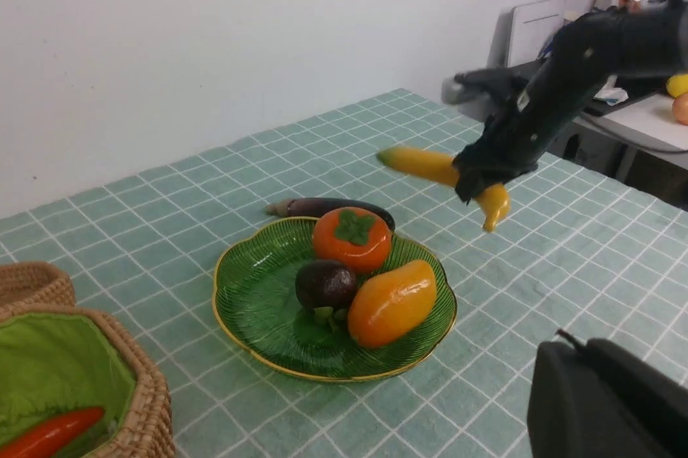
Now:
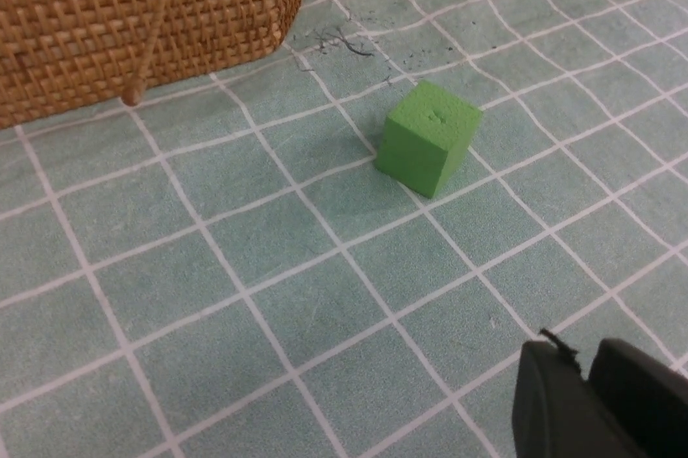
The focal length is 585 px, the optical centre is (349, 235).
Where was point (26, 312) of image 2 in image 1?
out of view
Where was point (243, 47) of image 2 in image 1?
out of view
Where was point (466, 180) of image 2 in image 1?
out of view
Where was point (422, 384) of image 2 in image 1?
out of view
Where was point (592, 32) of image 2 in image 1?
[407, 440]
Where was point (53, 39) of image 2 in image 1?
out of view
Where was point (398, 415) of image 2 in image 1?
out of view
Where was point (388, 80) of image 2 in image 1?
out of view
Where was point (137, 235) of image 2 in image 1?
out of view
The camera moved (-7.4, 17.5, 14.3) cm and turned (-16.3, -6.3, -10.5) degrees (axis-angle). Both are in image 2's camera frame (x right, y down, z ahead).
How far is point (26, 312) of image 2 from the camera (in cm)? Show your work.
Same point in image 1: out of view, so can't triangulate
Depth by eye ≈ 22.2 cm
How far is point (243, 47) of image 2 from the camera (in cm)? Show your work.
Same point in image 1: out of view, so can't triangulate
Depth by eye ≈ 31.0 cm
